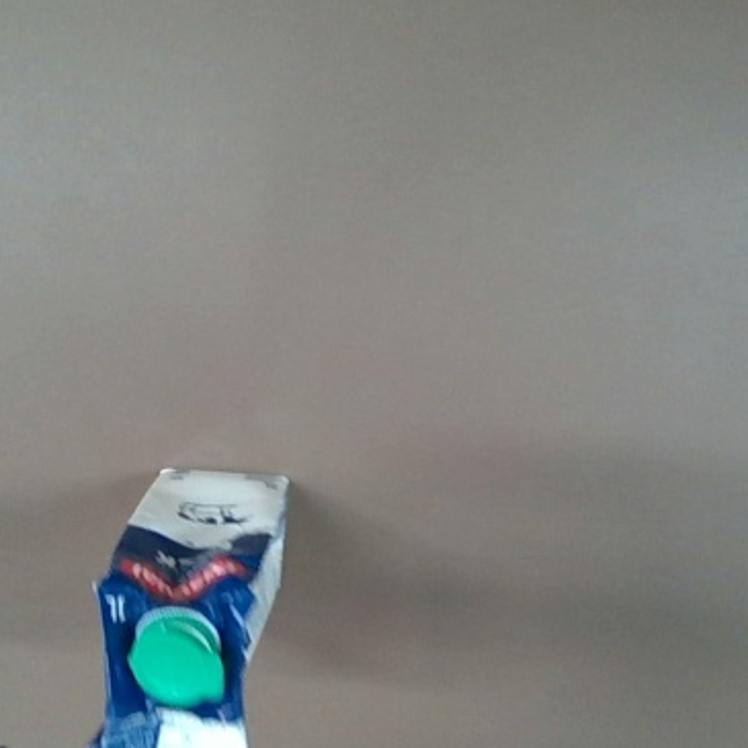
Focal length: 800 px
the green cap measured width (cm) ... 3
